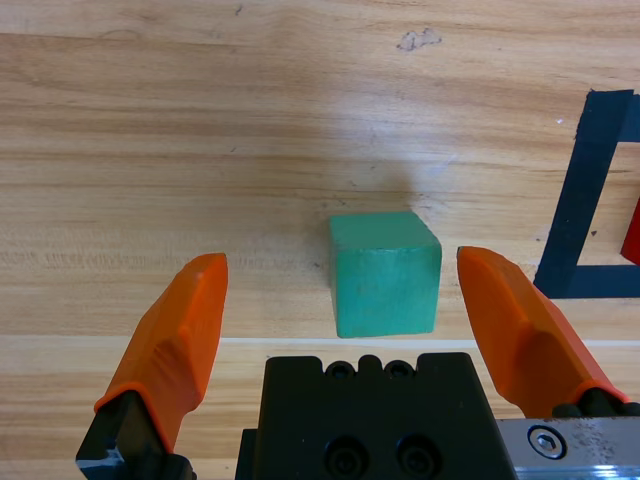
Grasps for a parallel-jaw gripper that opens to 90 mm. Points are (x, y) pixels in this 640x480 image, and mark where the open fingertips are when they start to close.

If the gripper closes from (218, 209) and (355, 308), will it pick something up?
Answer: No

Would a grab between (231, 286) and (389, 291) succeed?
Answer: No

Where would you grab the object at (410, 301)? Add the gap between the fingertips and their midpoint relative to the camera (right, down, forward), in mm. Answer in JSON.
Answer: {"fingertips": [[306, 253], [441, 227]], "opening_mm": 62, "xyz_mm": [25, -1, 178]}

